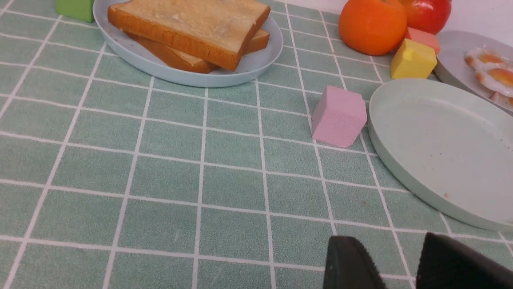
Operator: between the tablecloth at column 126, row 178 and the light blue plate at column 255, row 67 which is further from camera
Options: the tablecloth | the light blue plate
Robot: the light blue plate
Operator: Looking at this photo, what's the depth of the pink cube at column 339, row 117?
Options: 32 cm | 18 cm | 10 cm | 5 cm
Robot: 32 cm
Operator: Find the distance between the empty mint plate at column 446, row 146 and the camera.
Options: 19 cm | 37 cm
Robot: 37 cm
